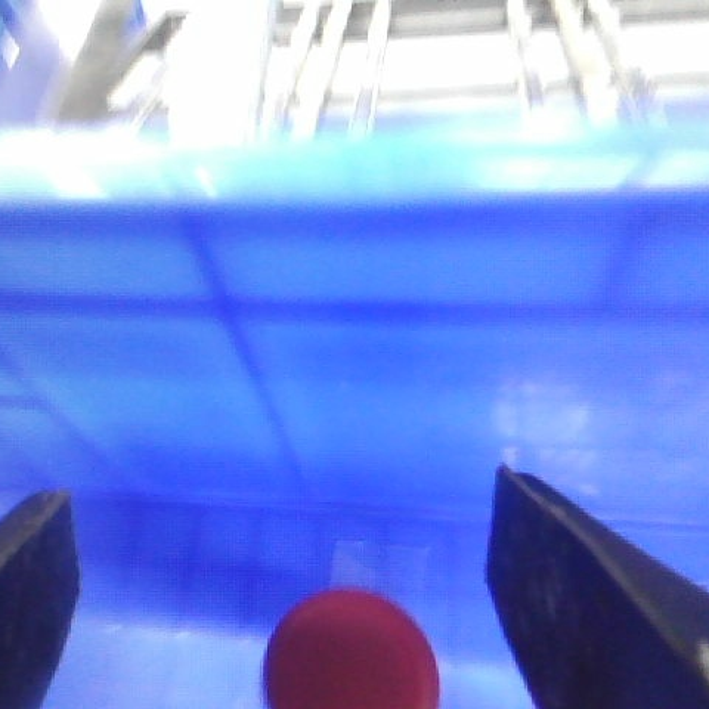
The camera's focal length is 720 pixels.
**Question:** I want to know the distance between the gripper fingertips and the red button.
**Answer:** Estimated at 2.3 inches.

